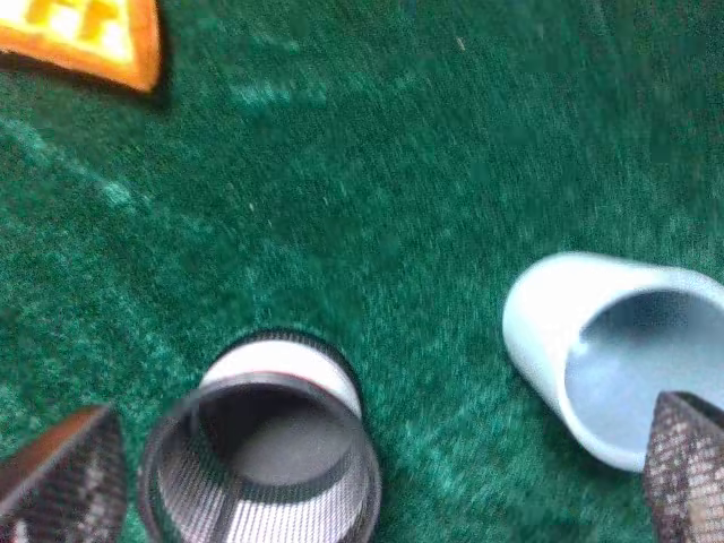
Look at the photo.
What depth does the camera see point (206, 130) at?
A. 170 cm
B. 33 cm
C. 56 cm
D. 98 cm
B
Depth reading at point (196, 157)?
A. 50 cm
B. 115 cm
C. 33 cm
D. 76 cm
C
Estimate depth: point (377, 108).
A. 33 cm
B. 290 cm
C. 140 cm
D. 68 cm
A
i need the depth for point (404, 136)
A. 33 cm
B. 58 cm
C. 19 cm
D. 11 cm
A
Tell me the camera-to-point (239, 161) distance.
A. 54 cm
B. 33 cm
B
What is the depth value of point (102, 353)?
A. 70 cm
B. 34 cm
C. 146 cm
B
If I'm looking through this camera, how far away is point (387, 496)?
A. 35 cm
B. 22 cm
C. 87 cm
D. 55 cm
A
